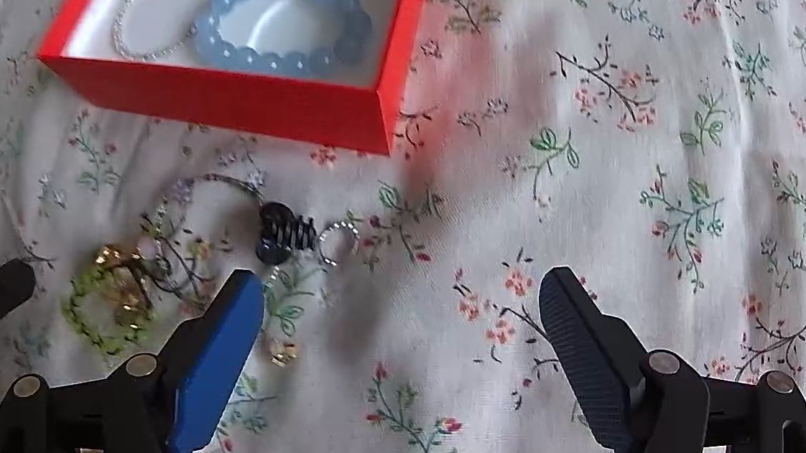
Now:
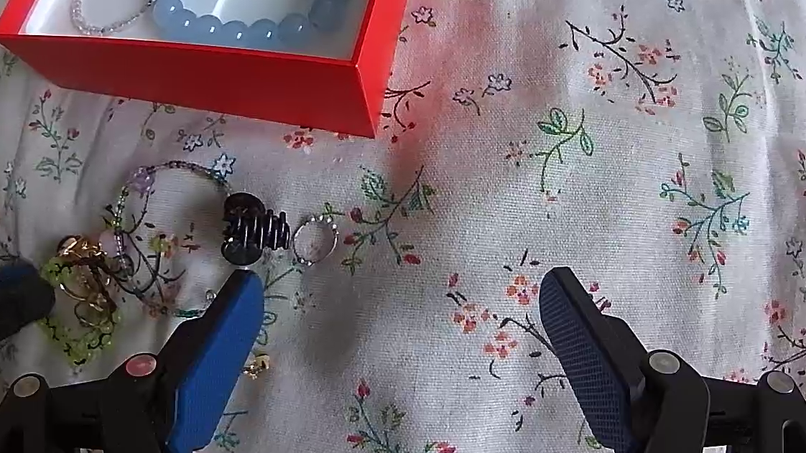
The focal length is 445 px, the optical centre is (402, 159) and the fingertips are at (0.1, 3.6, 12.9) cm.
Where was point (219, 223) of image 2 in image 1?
[254, 228]
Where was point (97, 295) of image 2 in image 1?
[132, 296]
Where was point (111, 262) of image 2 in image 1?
[150, 264]
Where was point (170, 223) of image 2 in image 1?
[207, 229]
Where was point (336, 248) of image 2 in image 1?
[357, 249]
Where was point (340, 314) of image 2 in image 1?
[360, 307]
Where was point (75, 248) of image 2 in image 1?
[109, 253]
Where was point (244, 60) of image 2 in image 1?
[276, 87]
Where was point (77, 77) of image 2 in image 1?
[118, 98]
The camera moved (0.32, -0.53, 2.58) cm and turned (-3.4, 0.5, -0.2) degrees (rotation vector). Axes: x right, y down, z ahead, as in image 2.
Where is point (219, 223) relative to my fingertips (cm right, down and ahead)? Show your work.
In image 1: (254, 228)
Lens distortion: too large to triangulate
Depth ≈ 15.6 cm
Right of the camera ≈ -6.9 cm
Down from the camera ≈ 2.4 cm
From the fingertips = (right, down, depth) - fingertips = (-6.9, 2.4, 15.6) - (0.1, 3.6, 12.9) = (-7.0, -1.2, 2.7) cm
Between the fingers? no
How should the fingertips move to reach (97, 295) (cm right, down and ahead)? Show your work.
In image 1: (132, 296)
Lens distortion: too large to triangulate
Depth ≈ 14.9 cm
Right of the camera ≈ -12.9 cm
Down from the camera ≈ 5.8 cm
From the fingertips = (right, down, depth) - fingertips = (-12.9, 5.8, 14.9) - (0.1, 3.6, 12.9) = (-13.0, 2.2, 2.0) cm
Between the fingers? no
